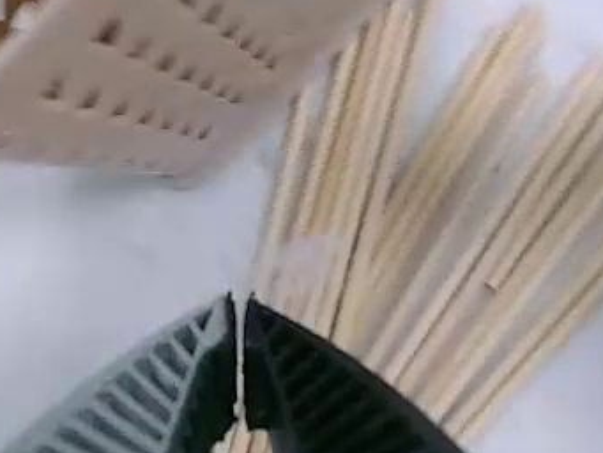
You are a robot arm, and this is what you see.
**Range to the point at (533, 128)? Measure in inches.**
Somewhere near 10.7 inches.

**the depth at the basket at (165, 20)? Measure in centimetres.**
About 16.8 centimetres from the camera.

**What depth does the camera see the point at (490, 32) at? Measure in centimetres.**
That's 27.2 centimetres.

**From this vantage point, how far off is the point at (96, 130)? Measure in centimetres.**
Roughly 18.5 centimetres from the viewpoint.

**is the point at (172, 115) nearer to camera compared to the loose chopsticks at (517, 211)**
yes

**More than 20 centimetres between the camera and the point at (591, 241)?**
yes

